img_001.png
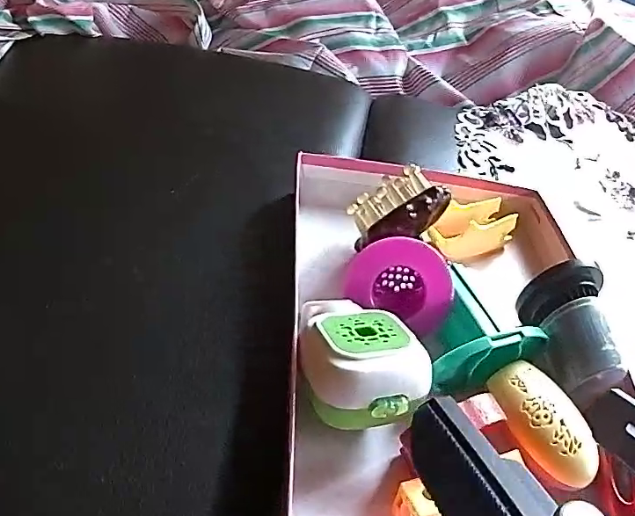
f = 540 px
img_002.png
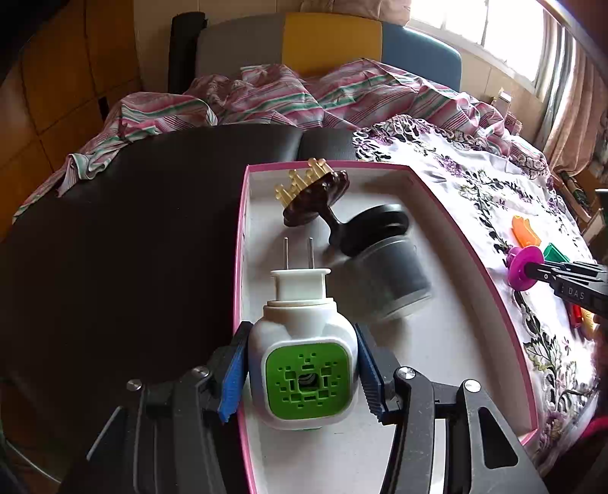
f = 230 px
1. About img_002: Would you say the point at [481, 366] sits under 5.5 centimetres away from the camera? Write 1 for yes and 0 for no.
0
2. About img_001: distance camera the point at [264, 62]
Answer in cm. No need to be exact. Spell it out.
Fifty-six centimetres.
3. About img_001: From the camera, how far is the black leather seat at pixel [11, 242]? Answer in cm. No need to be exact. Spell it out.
Thirty centimetres.
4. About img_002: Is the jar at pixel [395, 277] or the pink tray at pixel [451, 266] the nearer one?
The jar.
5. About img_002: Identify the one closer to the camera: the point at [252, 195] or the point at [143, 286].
The point at [143, 286].
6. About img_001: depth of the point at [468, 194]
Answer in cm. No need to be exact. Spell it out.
Thirty-eight centimetres.
